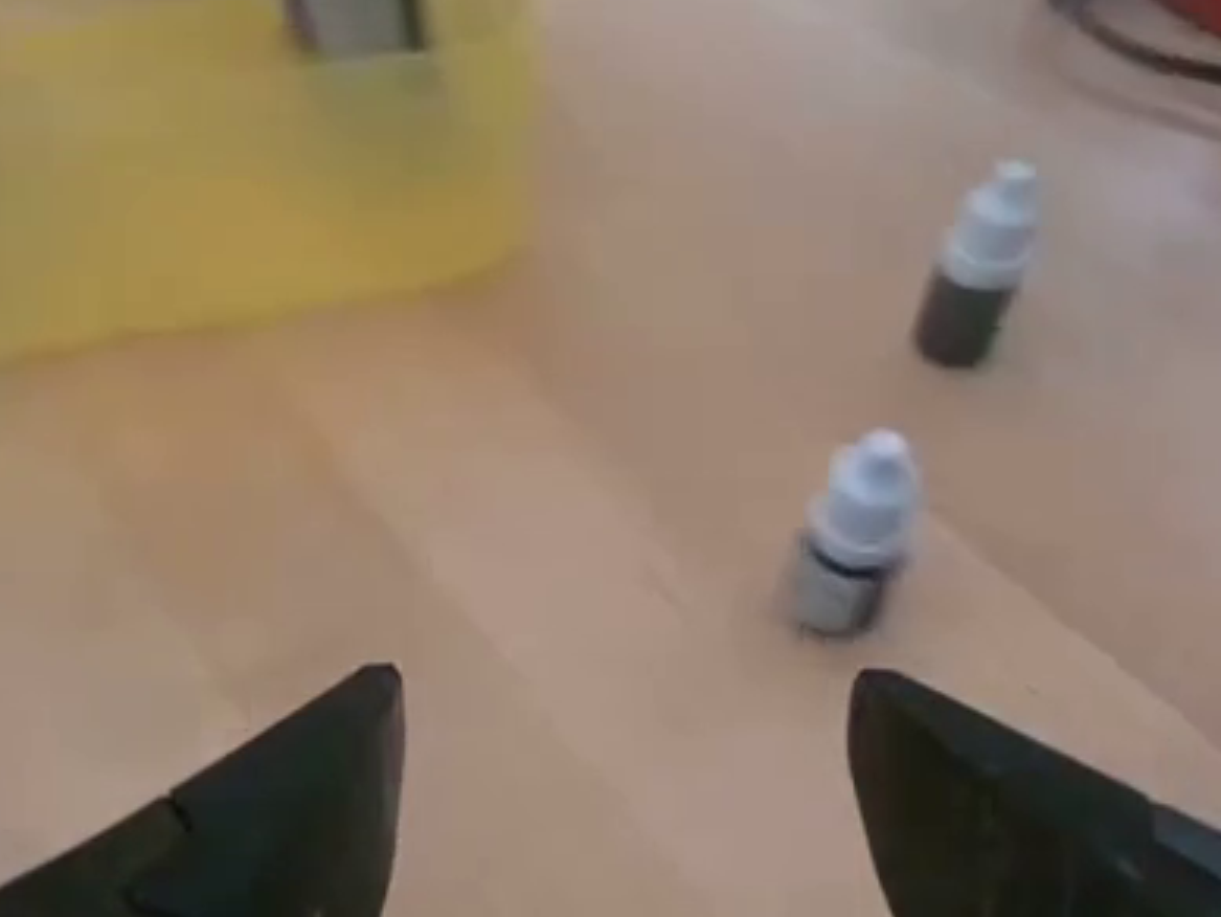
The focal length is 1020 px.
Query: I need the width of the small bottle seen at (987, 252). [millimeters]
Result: The true width of the small bottle seen at (987, 252) is 17 mm.
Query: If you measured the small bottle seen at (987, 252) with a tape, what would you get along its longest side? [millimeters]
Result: The span of the small bottle seen at (987, 252) along its longest direction is 47 mm.
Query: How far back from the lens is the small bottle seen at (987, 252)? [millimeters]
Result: The range from the camera to the small bottle seen at (987, 252) is 215 mm.
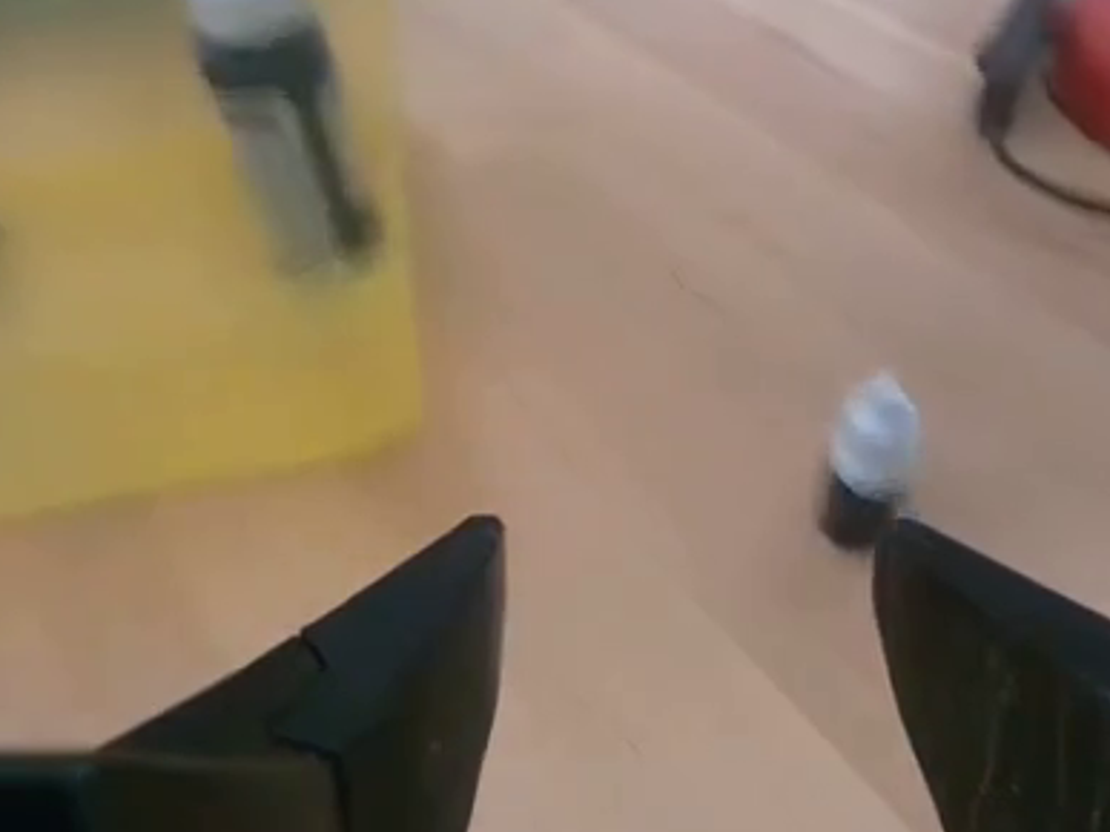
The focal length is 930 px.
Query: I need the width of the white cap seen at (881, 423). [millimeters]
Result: The true width of the white cap seen at (881, 423) is 18 mm.
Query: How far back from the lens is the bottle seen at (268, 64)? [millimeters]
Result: The range from the camera to the bottle seen at (268, 64) is 229 mm.
